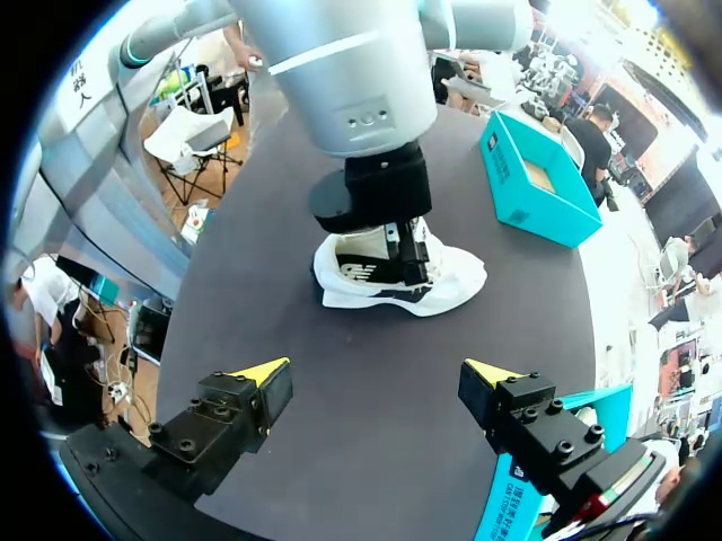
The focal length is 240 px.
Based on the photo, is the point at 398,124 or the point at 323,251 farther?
the point at 323,251

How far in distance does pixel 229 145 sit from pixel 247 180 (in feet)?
5.516

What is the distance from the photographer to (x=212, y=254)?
1.260 feet

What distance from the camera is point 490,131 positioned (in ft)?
1.840

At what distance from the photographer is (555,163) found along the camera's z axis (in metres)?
0.595

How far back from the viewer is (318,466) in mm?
272

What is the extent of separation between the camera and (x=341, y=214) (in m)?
0.202

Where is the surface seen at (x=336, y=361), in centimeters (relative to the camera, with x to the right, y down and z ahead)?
(-6.2, 12.9, 34.6)

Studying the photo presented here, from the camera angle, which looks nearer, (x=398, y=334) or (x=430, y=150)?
(x=398, y=334)

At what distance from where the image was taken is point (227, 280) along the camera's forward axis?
1.212 feet

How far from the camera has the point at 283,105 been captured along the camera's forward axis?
776mm

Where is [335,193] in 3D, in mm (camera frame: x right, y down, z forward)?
(-40, -81, 216)

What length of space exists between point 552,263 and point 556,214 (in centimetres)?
12.8

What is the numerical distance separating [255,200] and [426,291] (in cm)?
39.7

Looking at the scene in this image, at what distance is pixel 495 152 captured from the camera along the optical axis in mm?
531

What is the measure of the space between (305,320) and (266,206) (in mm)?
257
